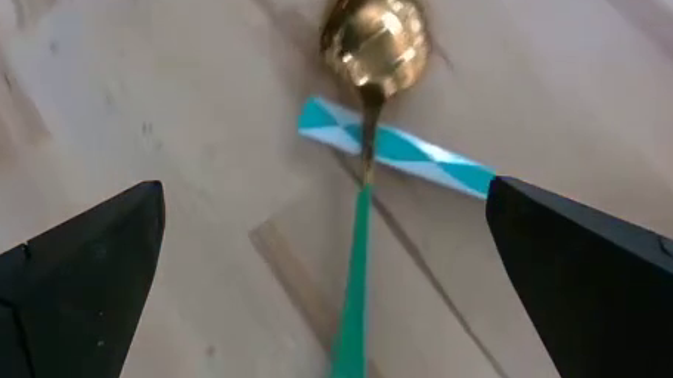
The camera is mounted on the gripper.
- Please estimate how far the blue-striped spoon @ x=393, y=149 lies ahead of the gripper tips along its pointing axis. [cm] Just the number.
= 5.8
- How far across, left or right, is the blue-striped spoon @ x=393, y=149 from the jaws (cm)?
= 2.4 right
